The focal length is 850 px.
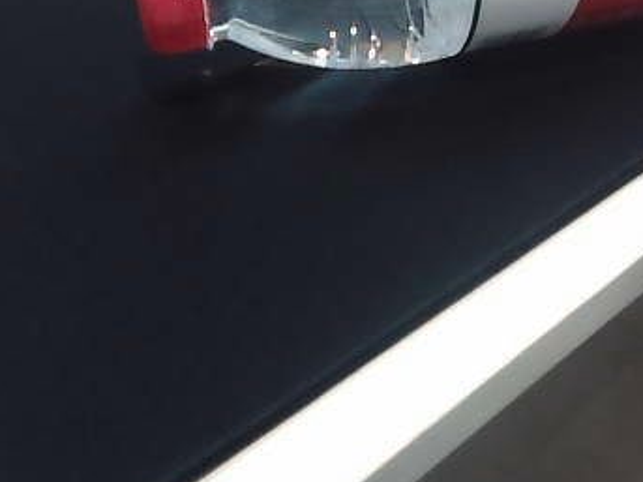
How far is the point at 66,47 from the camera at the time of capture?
1.011 feet

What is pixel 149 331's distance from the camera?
0.218 meters

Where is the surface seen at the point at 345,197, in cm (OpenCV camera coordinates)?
(0.7, -1.3, 25.3)

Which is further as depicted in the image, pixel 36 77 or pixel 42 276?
pixel 36 77

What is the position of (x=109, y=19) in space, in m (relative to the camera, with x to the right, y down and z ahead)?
(-0.079, -0.082, 0.321)

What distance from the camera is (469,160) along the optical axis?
26.5 centimetres

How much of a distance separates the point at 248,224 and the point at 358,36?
6.7 cm

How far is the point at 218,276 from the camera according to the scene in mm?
231

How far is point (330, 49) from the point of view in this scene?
0.860 feet

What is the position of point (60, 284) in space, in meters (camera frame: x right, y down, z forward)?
(-0.071, 0.012, 0.229)

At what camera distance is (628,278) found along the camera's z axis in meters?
0.242

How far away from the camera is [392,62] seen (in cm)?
27.0

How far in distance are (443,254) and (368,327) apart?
34 mm

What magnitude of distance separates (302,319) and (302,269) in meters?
0.018

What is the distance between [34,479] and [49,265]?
6.6cm

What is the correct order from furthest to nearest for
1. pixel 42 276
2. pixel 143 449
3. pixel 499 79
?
pixel 499 79 → pixel 42 276 → pixel 143 449

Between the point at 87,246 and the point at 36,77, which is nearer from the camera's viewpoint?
the point at 87,246

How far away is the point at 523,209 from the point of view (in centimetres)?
25.0

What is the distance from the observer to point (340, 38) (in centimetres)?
26.0

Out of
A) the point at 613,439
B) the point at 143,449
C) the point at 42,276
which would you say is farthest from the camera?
the point at 613,439

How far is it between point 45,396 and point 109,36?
157mm

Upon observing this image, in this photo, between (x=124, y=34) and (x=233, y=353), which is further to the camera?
(x=124, y=34)

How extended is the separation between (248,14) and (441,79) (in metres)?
0.074
